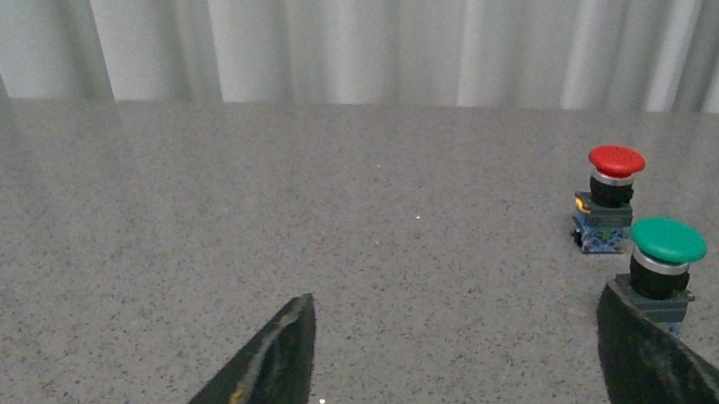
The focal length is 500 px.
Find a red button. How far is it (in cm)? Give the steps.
Position in the image: (615, 161)
Endpoints: (590, 161), (644, 161)
Span in the image = 644 − 590 = 54 px
Actual span ≈ 3.6 cm
Distance from the camera = focal length × actual span / span in the image = 500 × 3.6 / 54 = 33.3 cm
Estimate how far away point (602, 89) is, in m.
0.682
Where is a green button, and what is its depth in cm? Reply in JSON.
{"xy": [668, 240], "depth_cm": 26.4}
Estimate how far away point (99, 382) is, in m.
0.270
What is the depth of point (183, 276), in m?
0.351
